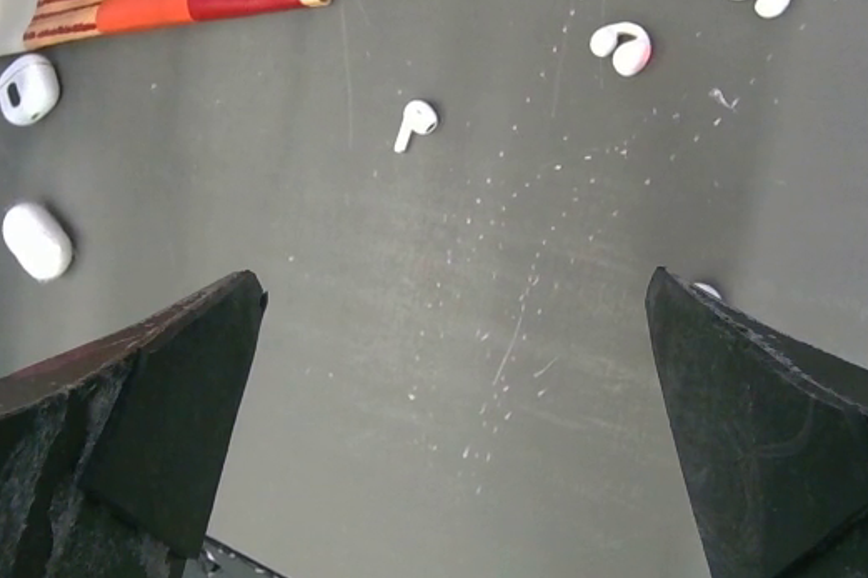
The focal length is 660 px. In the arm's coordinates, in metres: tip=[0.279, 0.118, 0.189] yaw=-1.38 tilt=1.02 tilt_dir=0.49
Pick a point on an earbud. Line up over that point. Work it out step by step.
Earbud: pixel (633, 54)
Spot straight below the gripper: (620, 266)
Error right in the image ≈ 0.010 m
Error up in the image ≈ 0.099 m
Image right, in the arm's axes = (cos(yaw), sin(yaw)) = (cos(-1.38), sin(-1.38)) = (0.190, -0.982)
Image up, in the arm's axes = (-sin(yaw), cos(yaw)) = (0.982, 0.190)
Move = error right × image right + error up × image up = 0.010 × (0.190, -0.982) + 0.099 × (0.982, 0.190) = (0.099, 0.009) m
New position = tip + move = (0.279, 0.118) + (0.099, 0.009) = (0.378, 0.127) m
Length of the move = √(0.099² + 0.009²) = 0.099 m
Lined up already (within 0.02 m)? 0.099 ≥ 0.02, so no
